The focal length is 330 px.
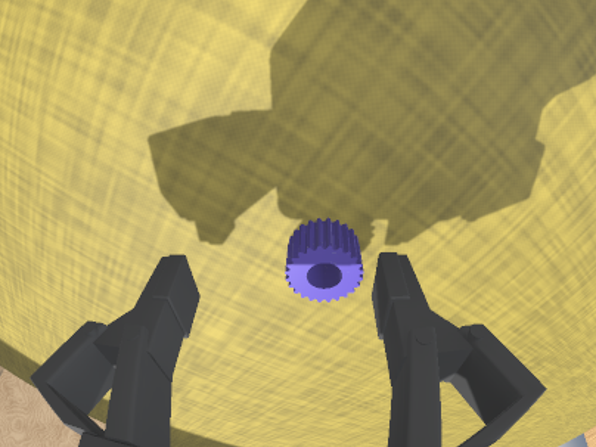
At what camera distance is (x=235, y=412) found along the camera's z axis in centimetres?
22.4

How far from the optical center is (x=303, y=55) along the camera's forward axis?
0.084m

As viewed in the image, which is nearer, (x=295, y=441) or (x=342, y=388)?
(x=342, y=388)

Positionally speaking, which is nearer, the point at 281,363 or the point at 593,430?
the point at 281,363

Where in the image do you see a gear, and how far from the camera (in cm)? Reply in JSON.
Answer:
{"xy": [319, 250], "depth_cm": 10.4}

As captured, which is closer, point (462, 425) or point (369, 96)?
point (369, 96)

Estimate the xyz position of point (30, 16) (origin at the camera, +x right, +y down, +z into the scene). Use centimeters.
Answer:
(-9.5, -7.4, 7.1)

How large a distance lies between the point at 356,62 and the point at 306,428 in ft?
0.882

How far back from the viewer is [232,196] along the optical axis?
0.112 metres

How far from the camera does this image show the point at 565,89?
0.079 m

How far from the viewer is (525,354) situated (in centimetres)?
17.1

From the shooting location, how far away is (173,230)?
0.400 feet

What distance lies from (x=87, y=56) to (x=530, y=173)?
0.161 meters

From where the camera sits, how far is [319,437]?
25.3 centimetres

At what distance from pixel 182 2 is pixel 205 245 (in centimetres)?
8.9

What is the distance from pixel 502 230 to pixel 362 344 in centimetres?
9.0

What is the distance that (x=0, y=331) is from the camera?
0.652 ft

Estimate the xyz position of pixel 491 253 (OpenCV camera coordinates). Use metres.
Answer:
(0.083, 0.012, 0.122)
